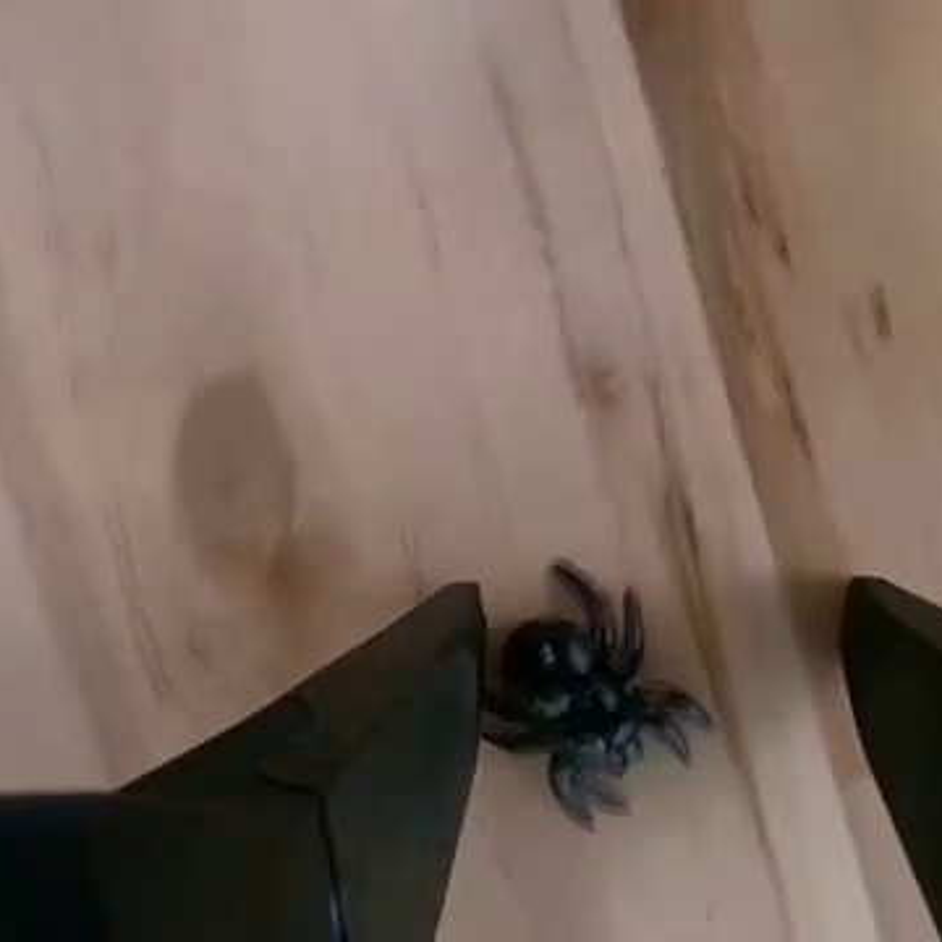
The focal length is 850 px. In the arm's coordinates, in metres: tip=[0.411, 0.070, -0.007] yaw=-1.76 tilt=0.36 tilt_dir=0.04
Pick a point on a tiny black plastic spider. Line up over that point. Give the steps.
Tiny black plastic spider: pixel (582, 692)
Where the gripper would land: (678, 613)
Gap right in the picture ~ -0.011 m
Gap up in the picture ~ -0.009 m
Picture right, in the arm's axes = (cos(yaw), sin(yaw)) = (cos(-1.76), sin(-1.76)) = (-0.188, -0.982)
Picture up, in the arm's axes = (-sin(yaw), cos(yaw)) = (0.982, -0.188)
Move = gap right * picture right + gap up * picture up = -0.011 * (-0.188, -0.982) + (-0.009) * (0.982, -0.188) = (-0.007, 0.012) m
Goal = tip + move = (0.411, 0.070) + (-0.007, 0.012) = (0.404, 0.082) m
Distance to move = sqrt((-0.007)**2 + 0.012**2) = 0.014 m
Lined up before the move (within 0.02 m)? 0.014 < 0.02, so yes
